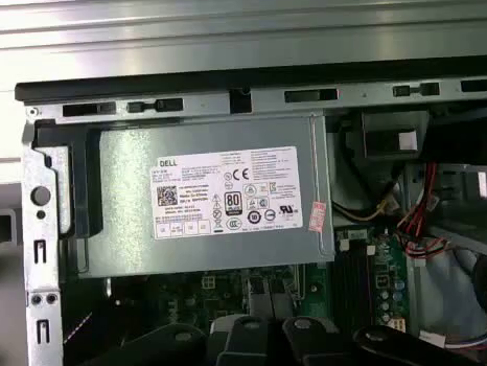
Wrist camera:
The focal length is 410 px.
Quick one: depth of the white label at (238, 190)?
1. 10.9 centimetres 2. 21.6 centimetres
2. 21.6 centimetres
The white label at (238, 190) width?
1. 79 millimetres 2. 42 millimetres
2. 42 millimetres
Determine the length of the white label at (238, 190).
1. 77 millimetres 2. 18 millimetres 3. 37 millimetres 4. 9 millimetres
1. 77 millimetres
